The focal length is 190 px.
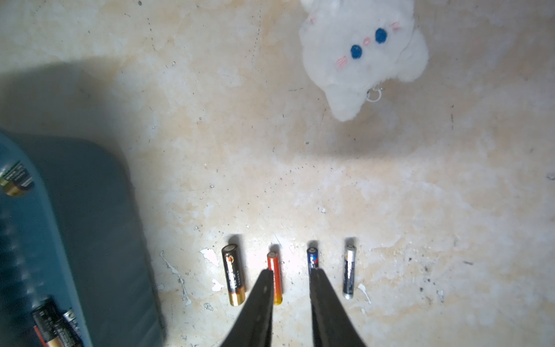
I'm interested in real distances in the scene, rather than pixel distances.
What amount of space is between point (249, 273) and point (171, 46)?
196 mm

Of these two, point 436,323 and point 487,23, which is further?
point 436,323

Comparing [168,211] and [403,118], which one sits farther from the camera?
[168,211]

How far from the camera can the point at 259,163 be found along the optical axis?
167mm

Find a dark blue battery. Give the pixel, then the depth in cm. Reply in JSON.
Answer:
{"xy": [313, 259], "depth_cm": 16.5}

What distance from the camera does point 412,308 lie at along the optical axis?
17.1 centimetres

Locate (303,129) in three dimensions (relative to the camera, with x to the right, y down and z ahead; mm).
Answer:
(18, -32, 160)

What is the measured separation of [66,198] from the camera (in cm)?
12.2

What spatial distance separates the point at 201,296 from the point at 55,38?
251 mm

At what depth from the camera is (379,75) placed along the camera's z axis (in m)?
0.12

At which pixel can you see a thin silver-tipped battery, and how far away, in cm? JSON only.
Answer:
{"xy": [349, 270], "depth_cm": 16.3}

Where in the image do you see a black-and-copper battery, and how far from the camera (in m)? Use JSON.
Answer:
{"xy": [233, 275], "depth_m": 0.169}

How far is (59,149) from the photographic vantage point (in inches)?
5.26

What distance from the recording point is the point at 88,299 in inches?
4.98

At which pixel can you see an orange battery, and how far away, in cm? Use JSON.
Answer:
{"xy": [275, 261], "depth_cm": 16.8}

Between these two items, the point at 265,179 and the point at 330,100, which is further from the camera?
the point at 265,179

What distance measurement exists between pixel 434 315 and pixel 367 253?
0.08 metres

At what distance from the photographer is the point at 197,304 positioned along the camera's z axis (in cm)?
19.0

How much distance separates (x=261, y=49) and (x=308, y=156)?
8.9 centimetres

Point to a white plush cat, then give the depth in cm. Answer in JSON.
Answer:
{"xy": [363, 51], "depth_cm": 11.4}

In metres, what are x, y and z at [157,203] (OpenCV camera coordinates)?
(-0.115, 0.028, 0.180)

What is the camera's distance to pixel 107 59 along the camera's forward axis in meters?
0.17
